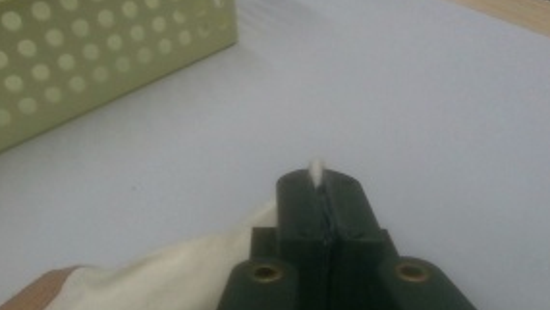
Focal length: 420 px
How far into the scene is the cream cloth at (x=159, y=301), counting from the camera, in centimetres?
17.3 cm

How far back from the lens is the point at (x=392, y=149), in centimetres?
22.9 cm

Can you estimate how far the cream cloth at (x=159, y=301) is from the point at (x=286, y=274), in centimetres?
12.3 cm

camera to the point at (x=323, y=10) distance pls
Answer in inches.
13.6 in

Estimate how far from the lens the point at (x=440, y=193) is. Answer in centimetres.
20.4 cm

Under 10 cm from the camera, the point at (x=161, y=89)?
no

